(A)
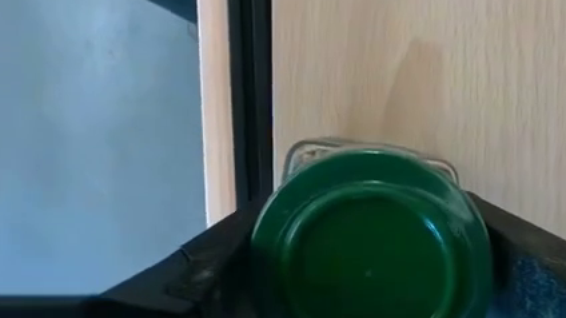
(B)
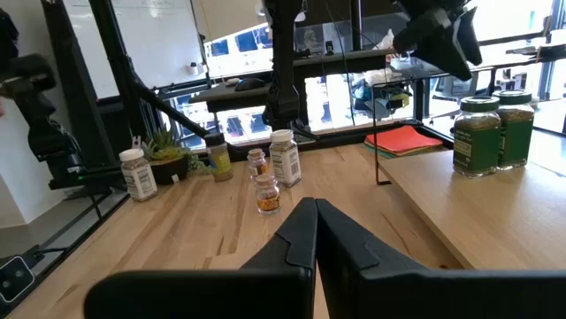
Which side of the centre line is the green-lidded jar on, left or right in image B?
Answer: right
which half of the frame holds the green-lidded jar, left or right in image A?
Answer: right
